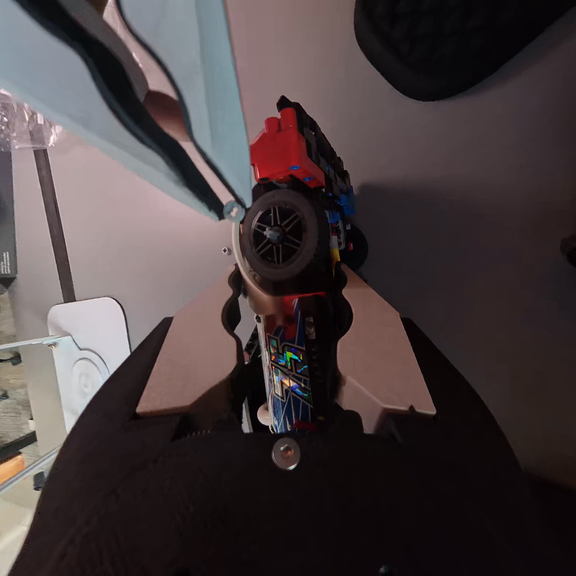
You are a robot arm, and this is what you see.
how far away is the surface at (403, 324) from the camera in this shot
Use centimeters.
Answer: 9.0 cm
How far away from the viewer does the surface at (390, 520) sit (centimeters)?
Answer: 4.2 cm
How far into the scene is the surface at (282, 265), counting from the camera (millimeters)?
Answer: 109 mm
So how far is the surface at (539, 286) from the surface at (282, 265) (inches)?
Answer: 7.8 in
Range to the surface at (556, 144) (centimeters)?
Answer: 16.7 cm
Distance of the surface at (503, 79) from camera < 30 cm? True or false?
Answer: true
